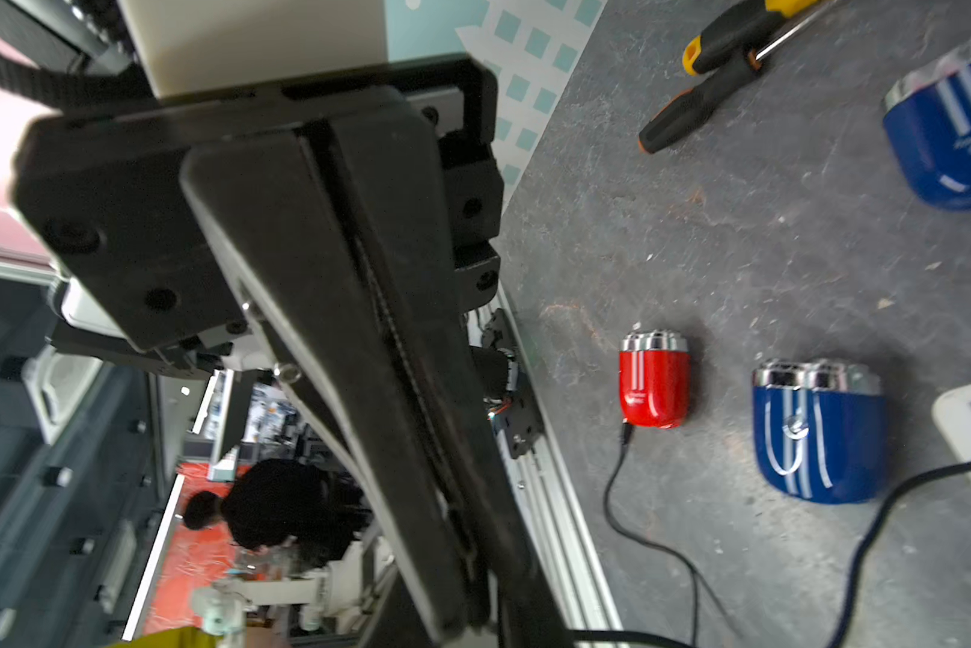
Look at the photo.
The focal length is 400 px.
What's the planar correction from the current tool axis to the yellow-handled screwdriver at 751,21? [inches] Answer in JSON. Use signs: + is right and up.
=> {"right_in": 8.0, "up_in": 5.2}
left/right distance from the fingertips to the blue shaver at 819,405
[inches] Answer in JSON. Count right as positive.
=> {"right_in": 7.2}
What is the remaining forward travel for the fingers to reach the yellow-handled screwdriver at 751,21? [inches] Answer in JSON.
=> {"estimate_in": 11.2}
